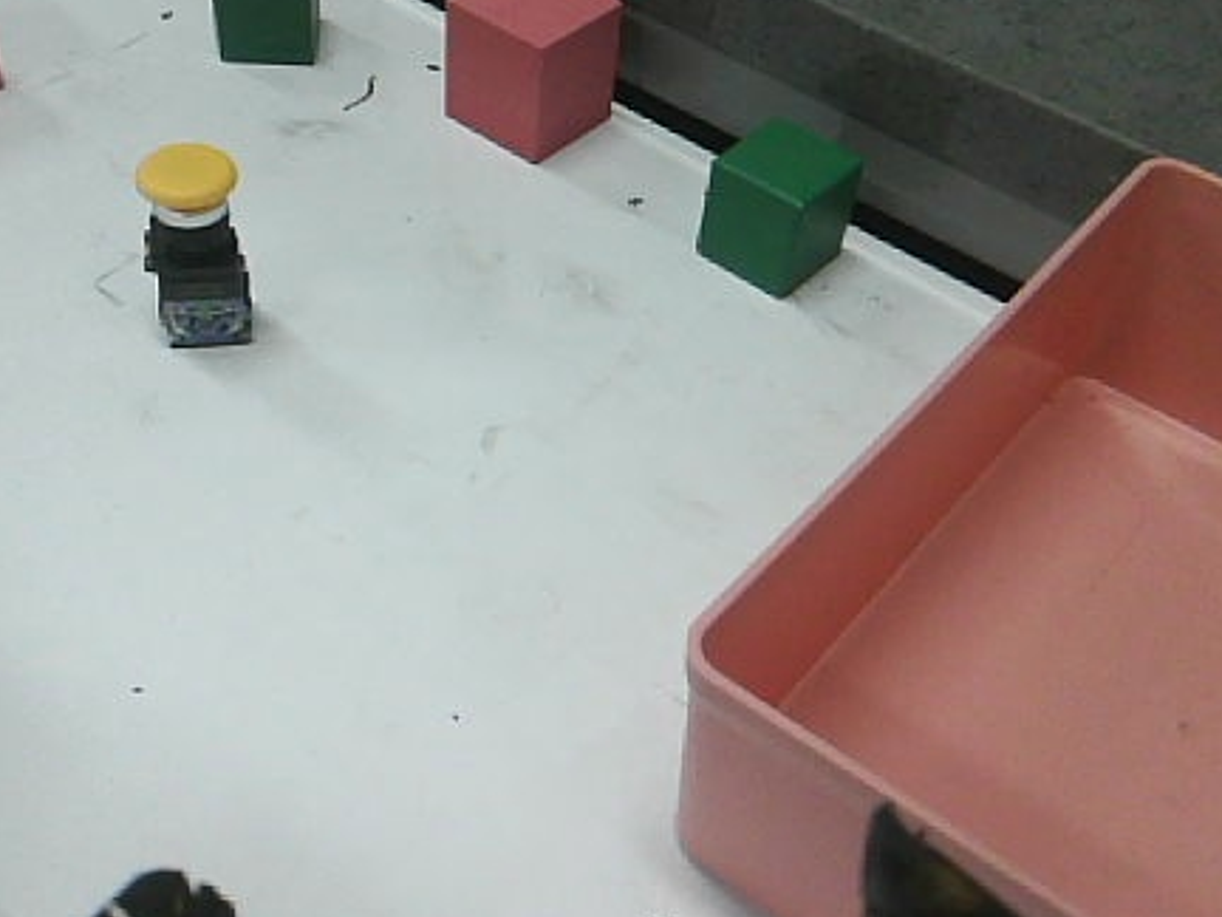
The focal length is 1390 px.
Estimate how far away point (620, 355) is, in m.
0.591
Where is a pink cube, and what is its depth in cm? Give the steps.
Position in the image: (530, 32)
Endpoints: (448, 59), (618, 59)
Span in pixels = 618 − 448 = 170 px
Real span ≈ 8.1 cm
Distance from the camera = focal length × real span / span in pixels = 1390 × 8.1 / 170 = 66.2 cm
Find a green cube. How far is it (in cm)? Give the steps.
Position in the image: (782, 188)
Endpoints: (742, 275), (814, 131)
Span in pixels = √((814 − 742)² + (275 − 131)²) = 161 px
Real span ≈ 6.8 cm
Distance from the camera = focal length × real span / span in pixels = 1390 × 6.8 / 161 = 58.7 cm
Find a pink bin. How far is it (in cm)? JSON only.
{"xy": [1101, 621], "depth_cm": 50.6}
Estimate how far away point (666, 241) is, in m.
0.641
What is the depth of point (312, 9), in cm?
69.7
